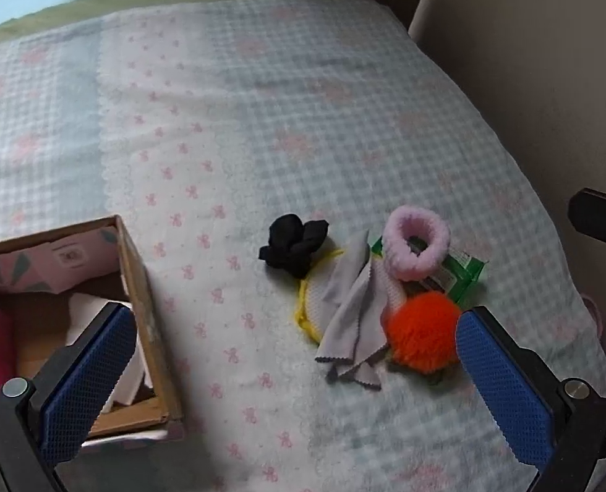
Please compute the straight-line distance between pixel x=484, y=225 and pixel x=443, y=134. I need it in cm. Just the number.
14.5
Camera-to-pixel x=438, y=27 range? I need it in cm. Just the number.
73.1
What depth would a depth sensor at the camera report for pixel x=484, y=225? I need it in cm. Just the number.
44.4
